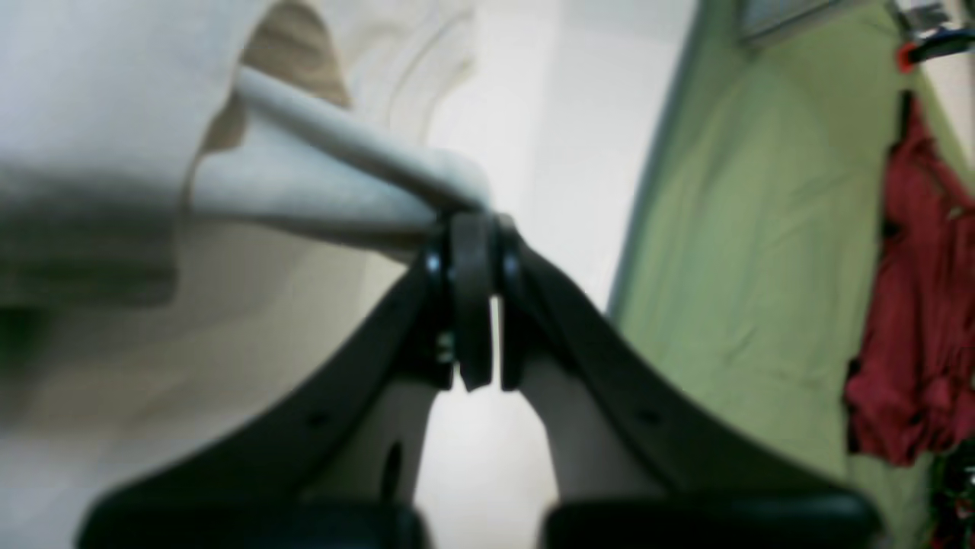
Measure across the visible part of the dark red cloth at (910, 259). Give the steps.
Physical size ≈ 46.0 cm
Opposite edges: (910, 96), (910, 464)
Apparent size = 464 − 96 = 368 px
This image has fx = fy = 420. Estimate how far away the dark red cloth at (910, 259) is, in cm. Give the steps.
Depth = focal length × physical size / apparent size = 420 × 46.0 / 368 = 52.5 cm
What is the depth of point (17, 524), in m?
0.146
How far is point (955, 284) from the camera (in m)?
0.599
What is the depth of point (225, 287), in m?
0.175
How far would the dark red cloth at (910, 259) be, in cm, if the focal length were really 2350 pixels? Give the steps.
Depth = focal length × physical size / apparent size = 2350 × 46.0 / 368 = 293.8 cm
